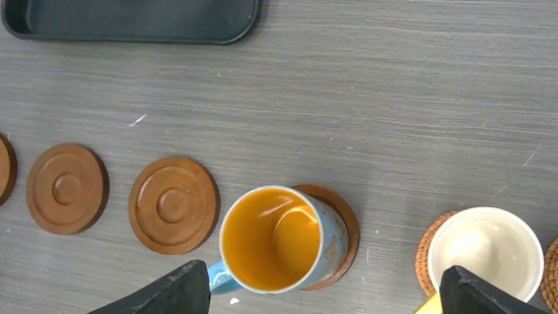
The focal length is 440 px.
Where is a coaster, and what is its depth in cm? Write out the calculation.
Location: (175, 191)
Endpoints: (173, 157), (173, 253)
Size in pixels = 253 - 157 = 96 px
Physical size ≈ 10.8 cm
Depth = focal length × physical size / size in pixels = 440 × 10.8 / 96 = 49.5 cm
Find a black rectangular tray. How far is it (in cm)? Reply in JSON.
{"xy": [171, 6], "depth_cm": 51.3}
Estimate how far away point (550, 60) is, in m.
0.42
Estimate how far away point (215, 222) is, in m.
0.48
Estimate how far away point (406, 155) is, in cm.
44.6
